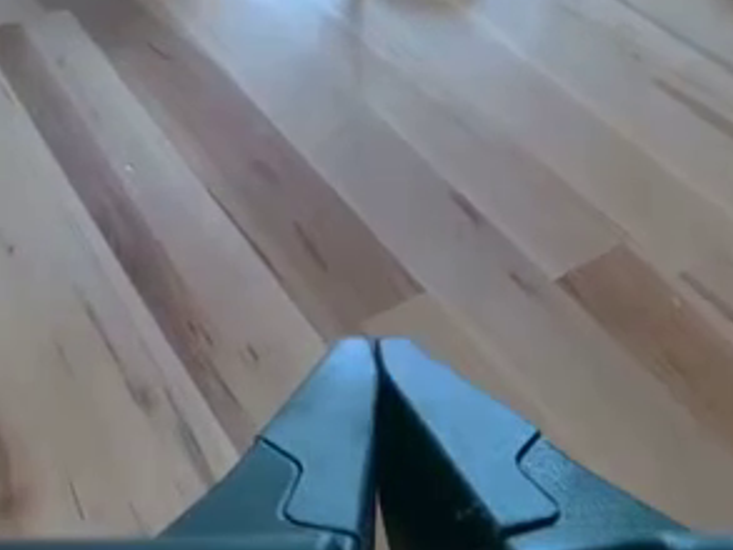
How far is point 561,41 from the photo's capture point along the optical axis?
41.5cm

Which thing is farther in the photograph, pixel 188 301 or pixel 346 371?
pixel 188 301

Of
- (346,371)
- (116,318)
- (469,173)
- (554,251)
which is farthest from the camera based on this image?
(469,173)

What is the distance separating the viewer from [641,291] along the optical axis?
0.999 feet

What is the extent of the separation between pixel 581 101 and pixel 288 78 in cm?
13.6

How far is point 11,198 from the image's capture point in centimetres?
29.4

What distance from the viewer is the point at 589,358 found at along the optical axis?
28.0 centimetres

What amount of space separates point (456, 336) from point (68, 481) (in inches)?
5.16

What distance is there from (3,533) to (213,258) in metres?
0.11

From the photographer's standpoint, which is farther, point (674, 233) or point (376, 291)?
point (674, 233)

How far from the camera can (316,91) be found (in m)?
0.36

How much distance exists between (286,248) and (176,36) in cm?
14.6

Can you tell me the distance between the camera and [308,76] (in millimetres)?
368

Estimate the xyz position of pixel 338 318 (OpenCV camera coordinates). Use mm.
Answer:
(-10, 14, 277)

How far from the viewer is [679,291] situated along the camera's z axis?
30.7cm

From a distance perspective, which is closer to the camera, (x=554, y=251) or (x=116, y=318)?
(x=116, y=318)

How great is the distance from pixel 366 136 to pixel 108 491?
0.604ft

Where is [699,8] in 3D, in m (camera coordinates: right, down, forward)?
(0.182, -0.147, 0.452)

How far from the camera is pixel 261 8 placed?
1.321 feet

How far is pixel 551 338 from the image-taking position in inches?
11.17

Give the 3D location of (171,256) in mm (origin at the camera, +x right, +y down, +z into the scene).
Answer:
(-70, -7, 286)

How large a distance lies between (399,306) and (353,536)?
227 millimetres

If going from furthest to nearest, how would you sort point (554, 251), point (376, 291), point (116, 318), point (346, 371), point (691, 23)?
point (691, 23)
point (554, 251)
point (376, 291)
point (116, 318)
point (346, 371)
